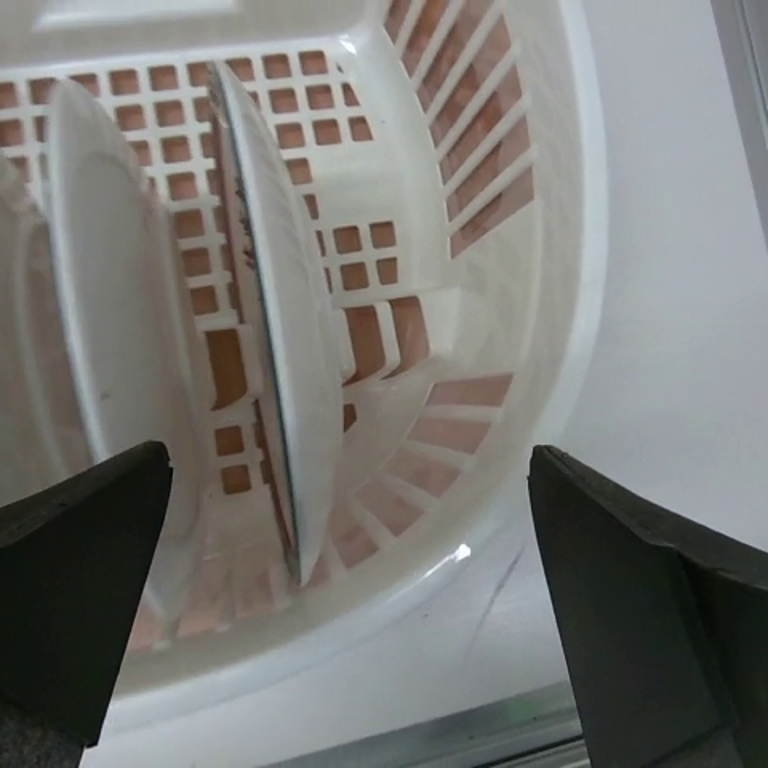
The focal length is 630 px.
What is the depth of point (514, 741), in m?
0.371
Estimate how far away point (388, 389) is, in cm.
35.6
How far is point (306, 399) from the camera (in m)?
0.169
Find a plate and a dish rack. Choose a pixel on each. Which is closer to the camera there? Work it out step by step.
Plate: at (138, 352), depth ≈ 17.2 cm
Dish rack: at (437, 124), depth ≈ 34.1 cm
Compare the depths: 17.2 < 34.1
Closer: plate
